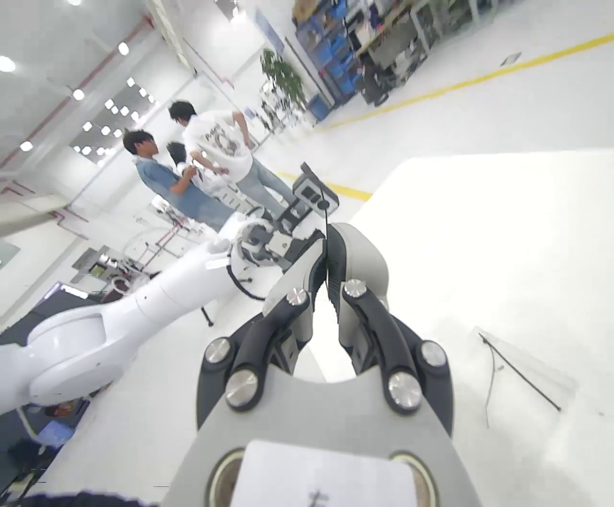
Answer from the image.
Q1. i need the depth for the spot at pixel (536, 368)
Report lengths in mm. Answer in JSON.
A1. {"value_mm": 245}

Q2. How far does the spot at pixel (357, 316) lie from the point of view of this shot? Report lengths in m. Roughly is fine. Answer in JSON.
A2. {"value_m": 0.08}

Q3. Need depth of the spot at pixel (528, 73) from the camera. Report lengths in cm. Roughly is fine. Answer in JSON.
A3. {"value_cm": 161}

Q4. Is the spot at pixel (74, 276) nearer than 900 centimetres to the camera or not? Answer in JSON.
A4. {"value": true}

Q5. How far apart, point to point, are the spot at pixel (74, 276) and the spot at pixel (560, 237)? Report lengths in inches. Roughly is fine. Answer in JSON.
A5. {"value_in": 269}

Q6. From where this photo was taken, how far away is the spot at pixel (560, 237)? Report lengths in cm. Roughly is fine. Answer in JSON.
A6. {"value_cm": 31}

